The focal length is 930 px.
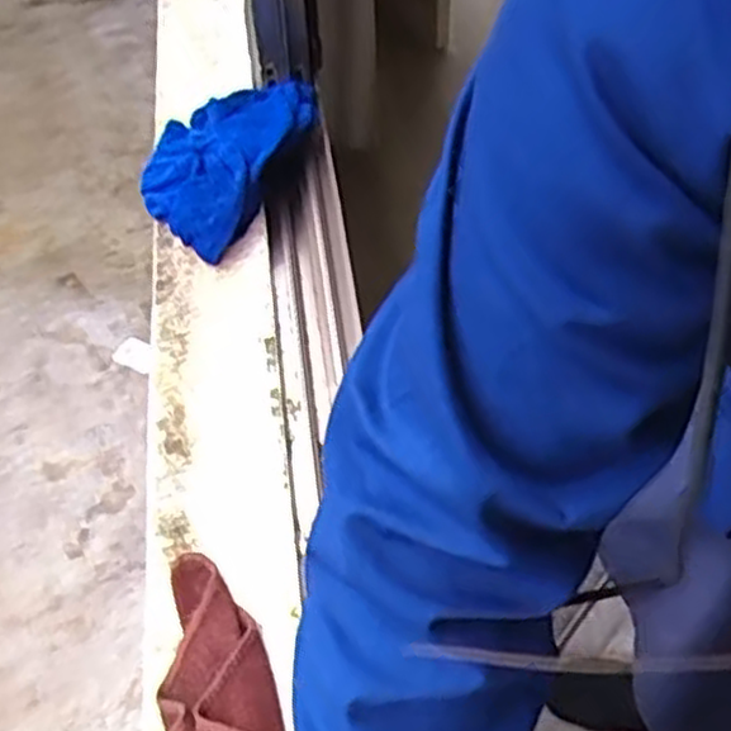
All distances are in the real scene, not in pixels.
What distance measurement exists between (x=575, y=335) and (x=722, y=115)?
70 mm

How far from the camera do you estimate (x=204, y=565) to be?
600mm

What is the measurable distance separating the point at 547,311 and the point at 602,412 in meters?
0.04

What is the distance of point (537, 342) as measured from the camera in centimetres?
26.7

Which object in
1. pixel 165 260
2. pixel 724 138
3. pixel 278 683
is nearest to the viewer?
pixel 724 138

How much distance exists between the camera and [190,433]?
2.263 feet

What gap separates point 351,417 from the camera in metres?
0.33

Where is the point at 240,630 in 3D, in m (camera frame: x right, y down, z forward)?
(-0.079, 0.167, 0.574)

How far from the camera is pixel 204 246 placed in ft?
2.62

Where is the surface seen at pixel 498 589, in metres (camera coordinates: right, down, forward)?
(0.046, 0.078, 0.319)

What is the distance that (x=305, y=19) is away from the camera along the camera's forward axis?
863 millimetres

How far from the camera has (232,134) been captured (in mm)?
820

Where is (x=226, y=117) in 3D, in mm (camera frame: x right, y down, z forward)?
(-124, -219, 838)

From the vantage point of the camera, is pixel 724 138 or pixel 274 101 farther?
pixel 274 101

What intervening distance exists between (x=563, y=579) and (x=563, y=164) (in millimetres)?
153

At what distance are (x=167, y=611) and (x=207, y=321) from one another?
258 mm

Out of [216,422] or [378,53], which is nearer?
[216,422]

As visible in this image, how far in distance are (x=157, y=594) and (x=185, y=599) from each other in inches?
0.88

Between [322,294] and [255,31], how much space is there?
29.3 cm

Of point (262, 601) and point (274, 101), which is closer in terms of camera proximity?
point (262, 601)

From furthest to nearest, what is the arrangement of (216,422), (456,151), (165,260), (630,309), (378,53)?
(378,53)
(165,260)
(216,422)
(456,151)
(630,309)

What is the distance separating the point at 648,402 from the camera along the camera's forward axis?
27.1 centimetres

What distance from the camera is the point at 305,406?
2.284 feet
